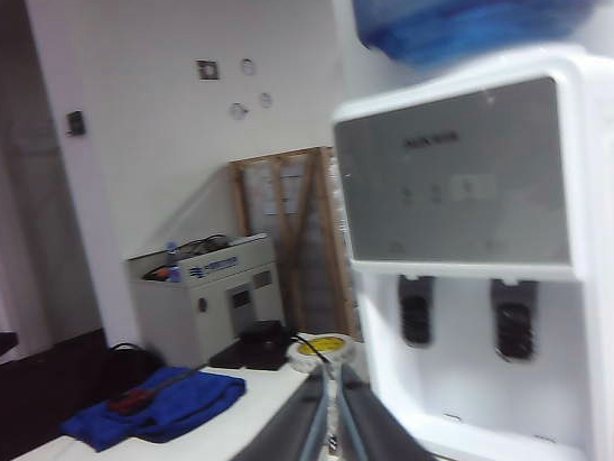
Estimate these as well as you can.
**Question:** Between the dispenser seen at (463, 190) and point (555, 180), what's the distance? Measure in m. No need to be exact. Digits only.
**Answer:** 0.08

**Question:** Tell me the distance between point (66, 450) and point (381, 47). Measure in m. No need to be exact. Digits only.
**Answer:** 0.69

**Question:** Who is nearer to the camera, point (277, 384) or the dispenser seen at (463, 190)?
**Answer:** dispenser seen at (463, 190)

